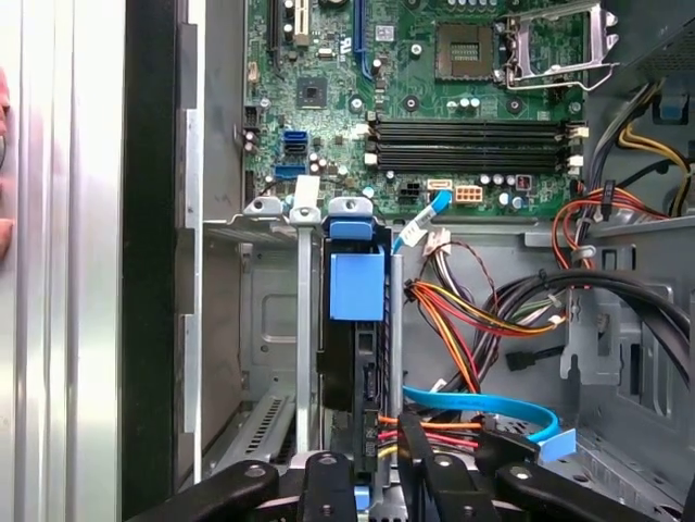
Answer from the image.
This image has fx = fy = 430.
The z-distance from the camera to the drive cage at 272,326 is 32.2 cm.
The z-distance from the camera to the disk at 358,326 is 17.2 cm.
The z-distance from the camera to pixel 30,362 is 32.9 cm.
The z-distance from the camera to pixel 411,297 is 29.4 cm.
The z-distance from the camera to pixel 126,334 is 15.3 cm.
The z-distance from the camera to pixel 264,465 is 10.8 cm.
